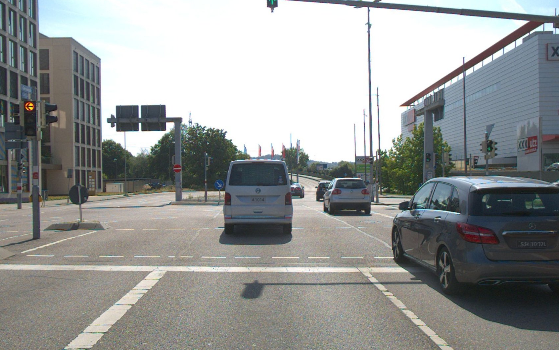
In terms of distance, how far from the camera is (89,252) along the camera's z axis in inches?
425

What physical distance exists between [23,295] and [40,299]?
399mm

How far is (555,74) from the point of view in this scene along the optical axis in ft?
45.0

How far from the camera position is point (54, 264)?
30.3 feet

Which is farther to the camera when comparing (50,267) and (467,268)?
(50,267)

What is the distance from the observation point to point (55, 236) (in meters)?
14.1

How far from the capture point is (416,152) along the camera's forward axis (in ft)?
199

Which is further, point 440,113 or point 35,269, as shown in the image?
point 440,113

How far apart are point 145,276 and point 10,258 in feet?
11.0

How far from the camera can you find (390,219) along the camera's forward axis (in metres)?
18.7

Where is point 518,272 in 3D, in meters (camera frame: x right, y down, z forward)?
(2.76, 1.07, 6.15)

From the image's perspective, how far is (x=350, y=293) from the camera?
7088 mm

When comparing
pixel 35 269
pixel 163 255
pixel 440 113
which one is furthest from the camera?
pixel 440 113

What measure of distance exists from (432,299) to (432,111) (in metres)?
29.4

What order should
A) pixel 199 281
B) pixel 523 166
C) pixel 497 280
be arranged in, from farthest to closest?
pixel 523 166
pixel 199 281
pixel 497 280

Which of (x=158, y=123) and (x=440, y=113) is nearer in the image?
(x=440, y=113)

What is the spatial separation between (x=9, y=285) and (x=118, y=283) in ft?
4.86

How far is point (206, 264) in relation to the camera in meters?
9.47

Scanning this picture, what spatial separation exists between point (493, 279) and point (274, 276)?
337 centimetres

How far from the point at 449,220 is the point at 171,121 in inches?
1315

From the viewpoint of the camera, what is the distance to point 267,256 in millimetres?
10451

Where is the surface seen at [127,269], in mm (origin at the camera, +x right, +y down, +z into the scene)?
(-2523, 1492, 8862)

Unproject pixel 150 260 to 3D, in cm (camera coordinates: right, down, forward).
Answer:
(-239, 151, 988)
